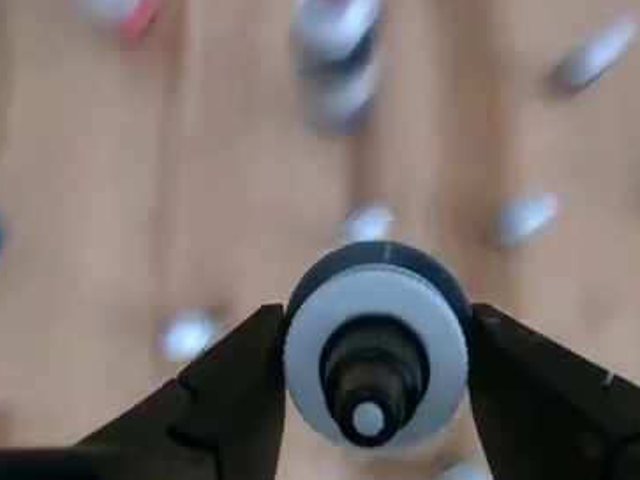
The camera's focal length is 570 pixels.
<question>the point at (x=133, y=247) or the black bottle seen at (x=374, y=348) nearer to camera</question>
<answer>The closer one is the black bottle seen at (x=374, y=348).</answer>
<question>the point at (x=16, y=78) or the point at (x=249, y=429) nearer to camera</question>
<answer>The closer one is the point at (x=249, y=429).</answer>
<question>the point at (x=55, y=274) or the point at (x=240, y=422) nearer to camera</question>
<answer>The closer one is the point at (x=240, y=422).</answer>
<question>the point at (x=22, y=348) or the point at (x=533, y=443) nearer to camera</question>
<answer>The closer one is the point at (x=533, y=443).</answer>
